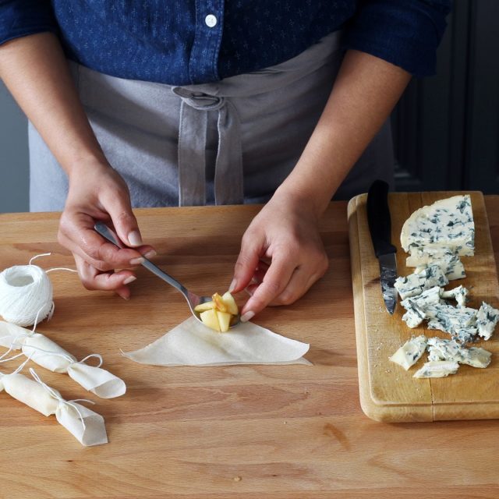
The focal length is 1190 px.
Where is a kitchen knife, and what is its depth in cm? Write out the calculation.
Position in the image: (383, 239)
Opposite edges: (375, 180), (392, 313)
Size in pixels = √((392 - 375)² + (313 - 180)²) = 134 px
Actual size ≈ 16.6 cm
Depth = focal length × actual size / size in pixels = 1190 × 16.6 / 134 = 147.4 cm
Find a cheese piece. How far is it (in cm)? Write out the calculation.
Position in the image: (441, 227)
Opposite edges: (401, 234), (472, 221)
Size in pixels = √((472 - 401)² + (234 - 221)²) = 72 px
Actual size ≈ 8.9 cm
Depth = focal length × actual size / size in pixels = 1190 × 8.9 / 72 = 147.1 cm
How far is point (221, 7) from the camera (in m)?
1.47
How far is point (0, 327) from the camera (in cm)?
138.2
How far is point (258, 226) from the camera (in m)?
1.45
